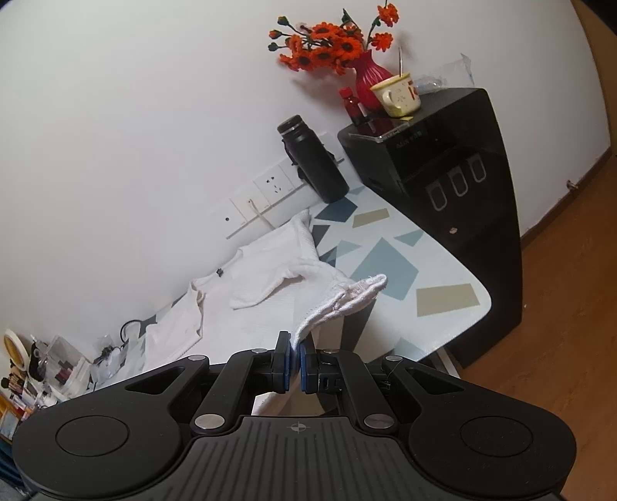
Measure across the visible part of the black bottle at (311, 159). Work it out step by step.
True span ≈ 9.1 cm
Edges: (297, 167), (328, 151)
Span in the image = √((328 - 297)² + (167 - 151)²) = 35 px
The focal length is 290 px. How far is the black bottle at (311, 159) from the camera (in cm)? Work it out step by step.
Depth = focal length · true span / span in the image = 290 · 9.1 / 35 = 75.4 cm
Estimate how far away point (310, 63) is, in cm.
57.5
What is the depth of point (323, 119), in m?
0.757
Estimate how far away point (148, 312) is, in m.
0.972
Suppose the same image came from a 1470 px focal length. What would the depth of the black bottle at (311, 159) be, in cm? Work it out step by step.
Depth = focal length · true span / span in the image = 1470 · 9.1 / 35 = 382.2 cm
